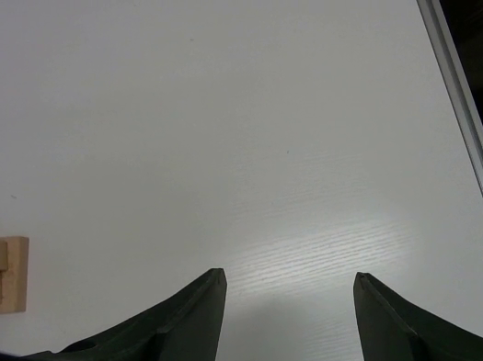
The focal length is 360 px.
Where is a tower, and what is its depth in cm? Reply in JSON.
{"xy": [9, 274], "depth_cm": 35.3}
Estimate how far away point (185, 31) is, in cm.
42.7
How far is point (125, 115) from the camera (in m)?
0.403
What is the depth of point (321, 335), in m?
0.370
